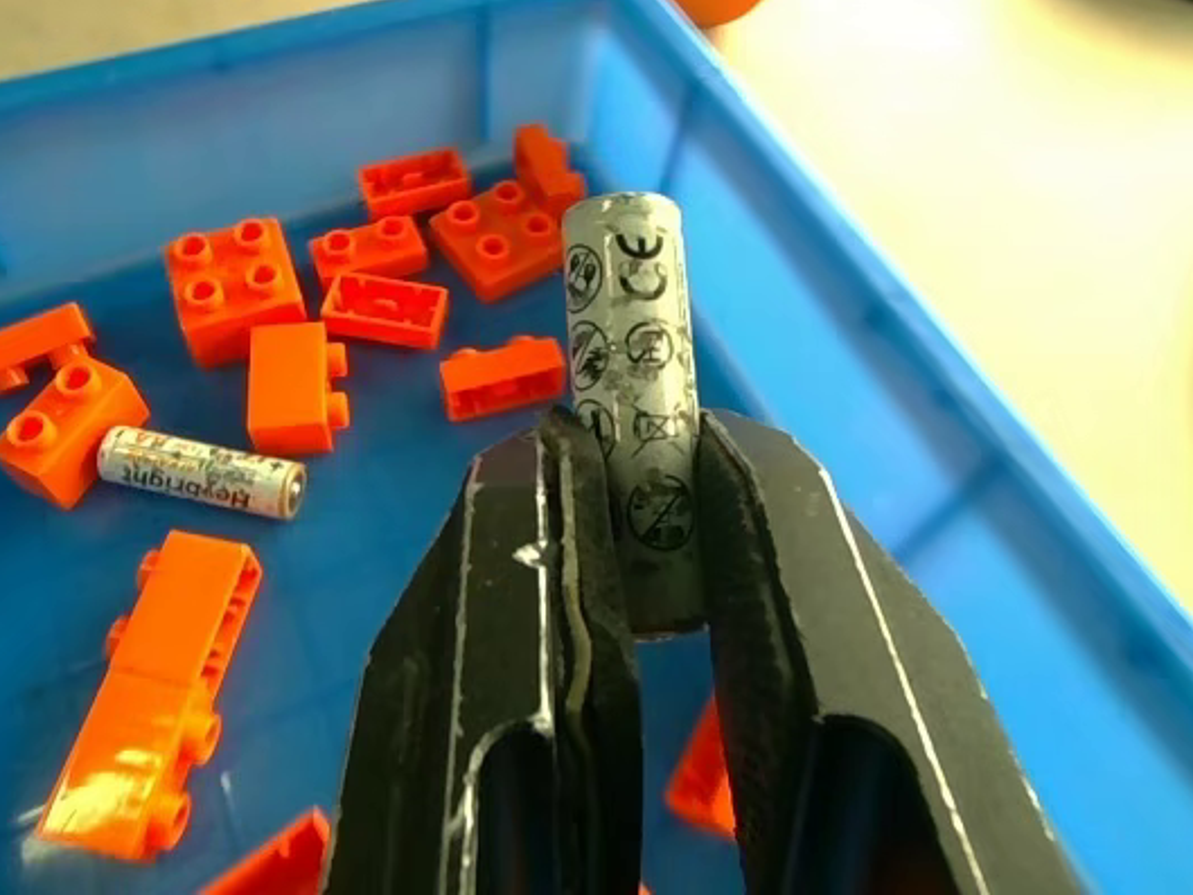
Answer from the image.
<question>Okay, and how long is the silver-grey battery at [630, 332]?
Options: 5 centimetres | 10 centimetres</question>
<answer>5 centimetres</answer>
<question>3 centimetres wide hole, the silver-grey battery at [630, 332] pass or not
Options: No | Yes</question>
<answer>Yes</answer>
